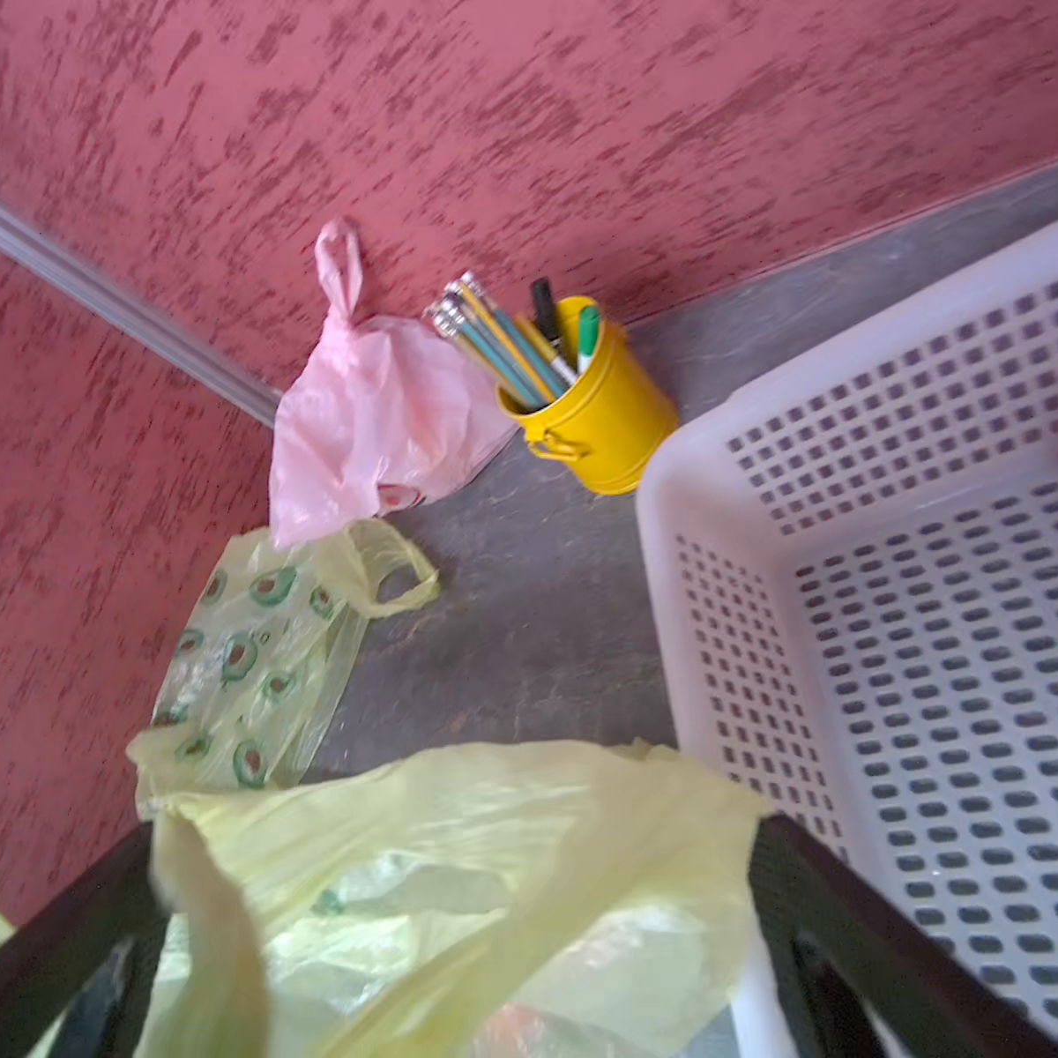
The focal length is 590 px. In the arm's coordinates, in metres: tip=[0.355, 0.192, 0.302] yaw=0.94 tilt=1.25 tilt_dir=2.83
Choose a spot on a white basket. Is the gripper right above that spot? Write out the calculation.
White basket: pixel (912, 670)
Going straight down, the gripper lands at: (904, 963)
Offset right in the picture ≈ 0.049 m
Offset up in the picture ≈ 0.111 m
Picture right, in the arm's axes = (cos(yaw), sin(yaw)) = (cos(0.94), sin(0.94)) = (0.590, 0.808)
Picture up, in the arm's axes = (-sin(yaw), cos(yaw)) = (-0.808, 0.590)
Move = offset right · picture right + offset up · picture up = 0.049 · (0.590, 0.808) + 0.111 · (-0.808, 0.590) = (-0.061, 0.105) m
Goal = tip + move = (0.355, 0.192) + (-0.061, 0.105) = (0.294, 0.297) m
Distance to move = √((-0.061)² + 0.105²) = 0.121 m
Lined up (within 0.02 m)? 0.121 ≥ 0.02, so no
